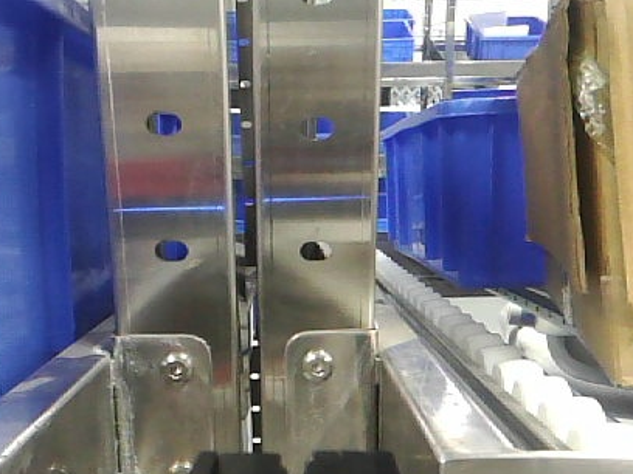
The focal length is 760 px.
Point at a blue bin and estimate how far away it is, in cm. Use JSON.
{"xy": [452, 155], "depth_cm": 71.1}
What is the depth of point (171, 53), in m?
0.271
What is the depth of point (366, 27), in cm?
27.7
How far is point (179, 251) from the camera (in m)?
0.291
